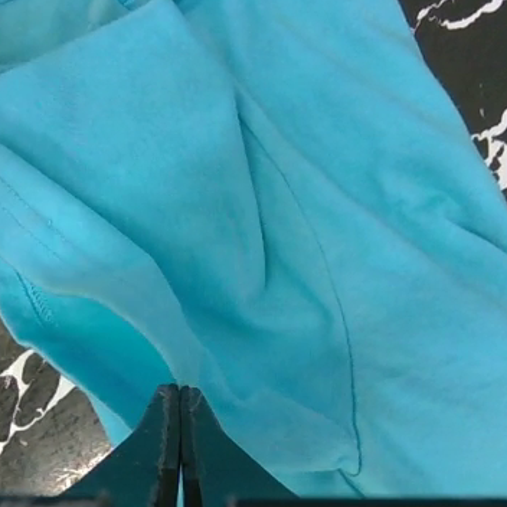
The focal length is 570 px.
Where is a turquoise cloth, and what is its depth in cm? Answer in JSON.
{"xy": [213, 183], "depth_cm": 19.7}
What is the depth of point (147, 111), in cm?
18.9
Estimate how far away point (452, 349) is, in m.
0.20
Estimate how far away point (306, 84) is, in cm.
20.9
